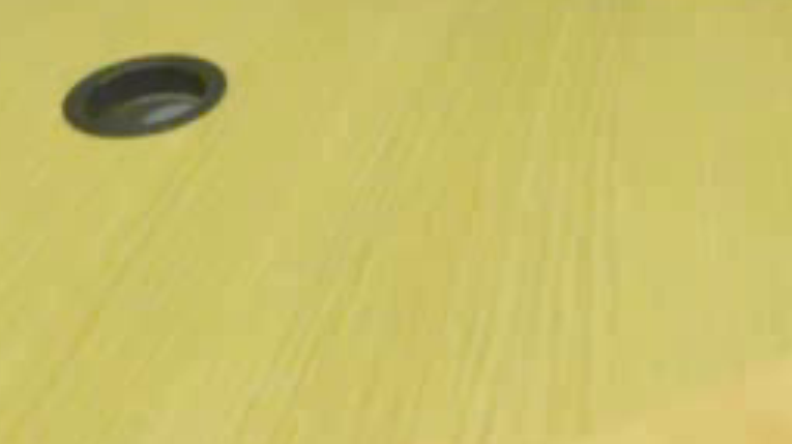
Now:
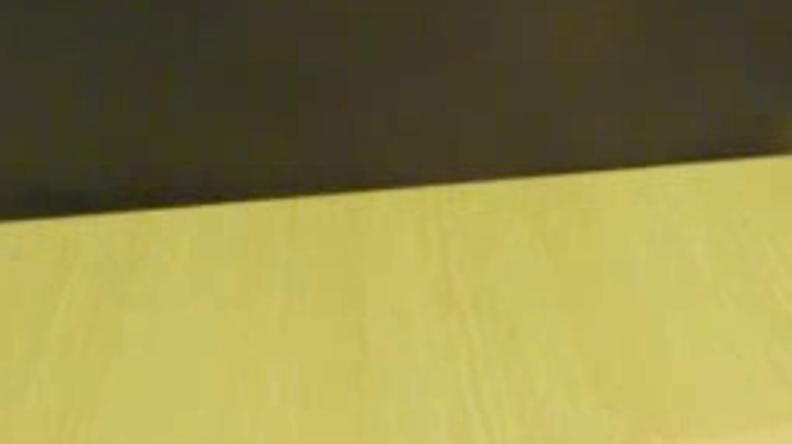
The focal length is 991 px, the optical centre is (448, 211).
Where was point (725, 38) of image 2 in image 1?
out of view
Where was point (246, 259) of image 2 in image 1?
[745, 25]
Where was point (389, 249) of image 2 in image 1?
out of view
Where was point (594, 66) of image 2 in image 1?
out of view
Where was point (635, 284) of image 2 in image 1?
out of view
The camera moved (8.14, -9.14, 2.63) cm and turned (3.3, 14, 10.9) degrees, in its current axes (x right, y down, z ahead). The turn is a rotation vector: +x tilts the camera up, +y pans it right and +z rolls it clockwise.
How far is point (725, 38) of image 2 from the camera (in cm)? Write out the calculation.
Same point in image 1: out of view, so can't triangulate
Estimated depth: about 39.0 cm
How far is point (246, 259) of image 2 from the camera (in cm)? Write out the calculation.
Same point in image 1: (745, 25)
Lens distortion: too large to triangulate
Estimated depth: about 35.8 cm
